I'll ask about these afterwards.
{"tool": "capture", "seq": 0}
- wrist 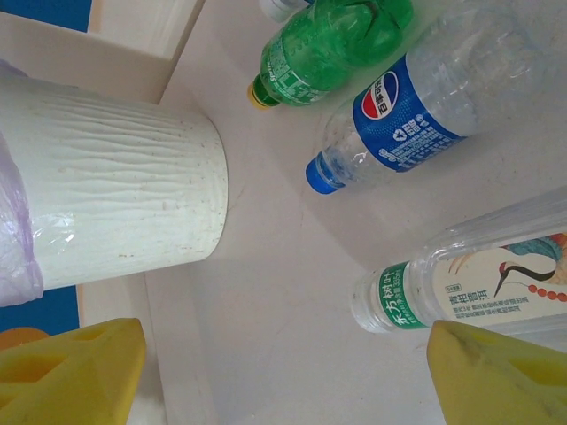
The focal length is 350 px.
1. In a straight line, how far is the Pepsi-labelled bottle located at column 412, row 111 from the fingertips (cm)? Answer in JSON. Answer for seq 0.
{"value_cm": 13.4}
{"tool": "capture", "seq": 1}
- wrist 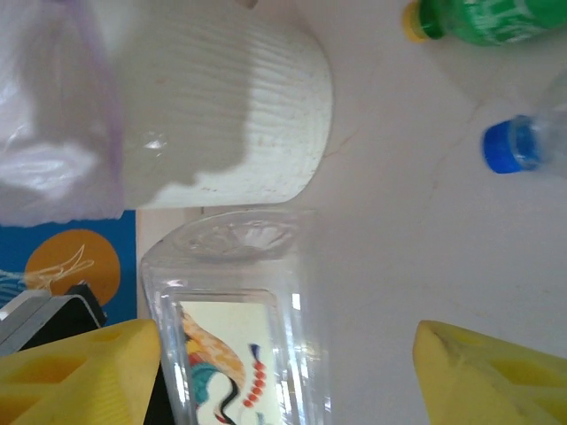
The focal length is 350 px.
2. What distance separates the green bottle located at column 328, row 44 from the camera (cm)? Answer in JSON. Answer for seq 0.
{"value_cm": 22.1}
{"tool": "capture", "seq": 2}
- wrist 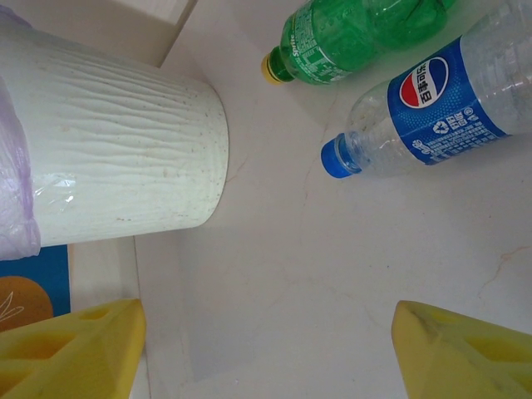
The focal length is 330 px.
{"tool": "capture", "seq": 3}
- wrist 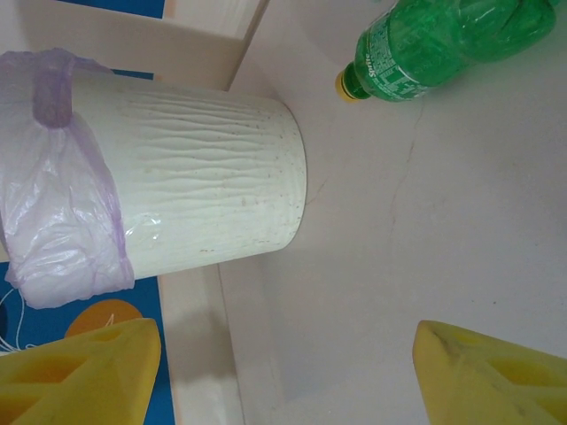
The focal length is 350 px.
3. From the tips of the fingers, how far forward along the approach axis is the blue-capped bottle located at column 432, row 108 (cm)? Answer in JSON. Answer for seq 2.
{"value_cm": 9.7}
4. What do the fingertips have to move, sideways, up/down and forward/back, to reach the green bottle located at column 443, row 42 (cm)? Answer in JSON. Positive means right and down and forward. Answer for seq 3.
{"right_cm": 8.6, "down_cm": -7.0, "forward_cm": 14.2}
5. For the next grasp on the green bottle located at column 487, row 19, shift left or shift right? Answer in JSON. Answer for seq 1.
{"value": "right"}
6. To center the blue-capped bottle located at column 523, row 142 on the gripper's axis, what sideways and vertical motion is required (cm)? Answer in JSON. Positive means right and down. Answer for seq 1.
{"right_cm": 12.4, "down_cm": -2.4}
